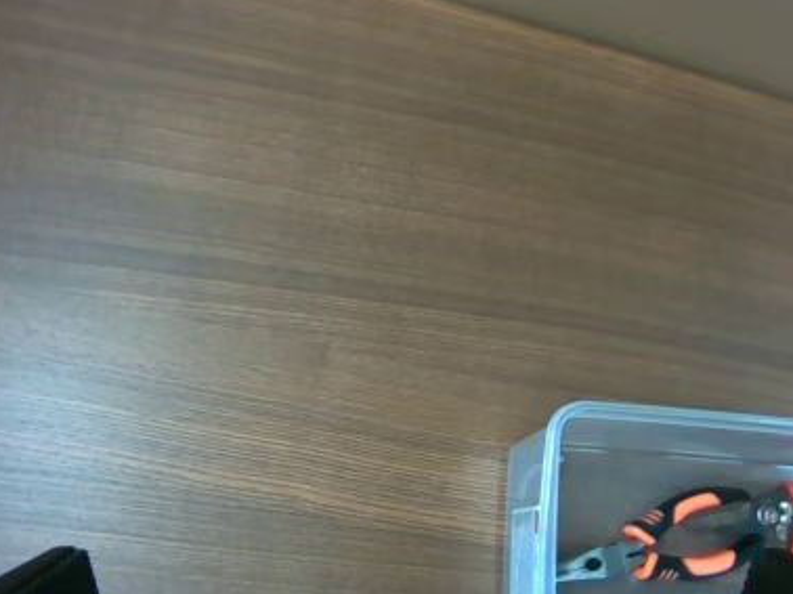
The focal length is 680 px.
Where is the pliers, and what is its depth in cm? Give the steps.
Position in the image: (766, 519)
Edges: (730, 488), (731, 570)
Apparent size = √((731 − 730)² + (570 − 488)²) = 82 px
Actual size ≈ 5.1 cm
Depth = focal length × actual size / apparent size = 680 × 5.1 / 82 = 42.3 cm
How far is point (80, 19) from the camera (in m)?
0.451
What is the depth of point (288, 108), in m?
0.464
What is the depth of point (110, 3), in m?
0.459
